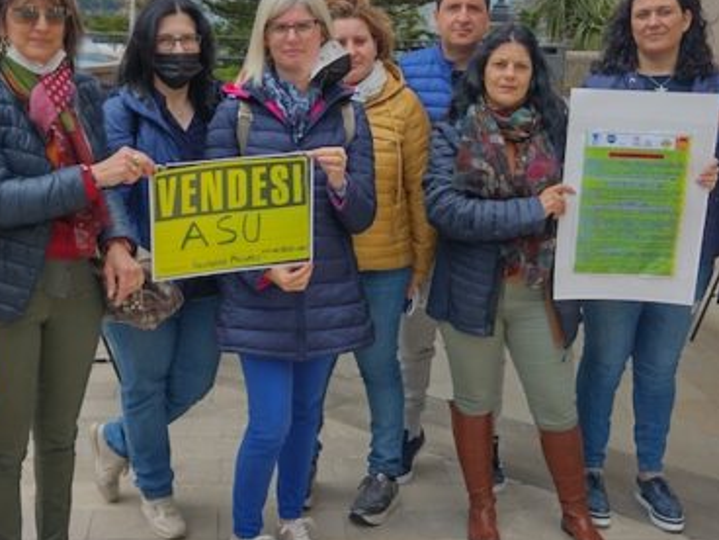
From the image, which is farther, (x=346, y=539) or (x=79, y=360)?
(x=346, y=539)

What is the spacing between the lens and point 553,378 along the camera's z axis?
348 centimetres

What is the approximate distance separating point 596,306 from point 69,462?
6.40 ft

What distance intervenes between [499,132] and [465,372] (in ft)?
2.78

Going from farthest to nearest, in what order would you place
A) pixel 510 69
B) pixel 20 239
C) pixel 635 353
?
pixel 635 353, pixel 510 69, pixel 20 239

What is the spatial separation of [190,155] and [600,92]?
138cm

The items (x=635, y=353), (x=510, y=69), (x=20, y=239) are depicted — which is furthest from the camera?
(x=635, y=353)

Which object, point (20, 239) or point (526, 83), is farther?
point (526, 83)

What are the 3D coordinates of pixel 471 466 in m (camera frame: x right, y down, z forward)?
(0.41, 0.72, 3.63)

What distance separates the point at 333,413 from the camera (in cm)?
487

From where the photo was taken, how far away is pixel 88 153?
8.97 ft

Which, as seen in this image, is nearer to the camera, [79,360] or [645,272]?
[79,360]

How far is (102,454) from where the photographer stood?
381 cm

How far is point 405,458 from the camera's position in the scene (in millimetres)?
4111

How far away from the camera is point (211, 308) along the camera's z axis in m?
3.34

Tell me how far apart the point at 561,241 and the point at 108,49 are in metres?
14.8

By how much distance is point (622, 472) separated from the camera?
435cm

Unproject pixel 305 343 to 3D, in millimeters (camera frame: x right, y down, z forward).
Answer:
(-170, 229, 3063)

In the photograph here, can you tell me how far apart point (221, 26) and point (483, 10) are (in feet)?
43.6

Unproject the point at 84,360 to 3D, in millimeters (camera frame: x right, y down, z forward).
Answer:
(-817, 270, 2870)

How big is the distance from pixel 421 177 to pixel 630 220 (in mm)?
730

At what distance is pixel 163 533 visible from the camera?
3.57m

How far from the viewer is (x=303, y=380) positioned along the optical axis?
3199mm
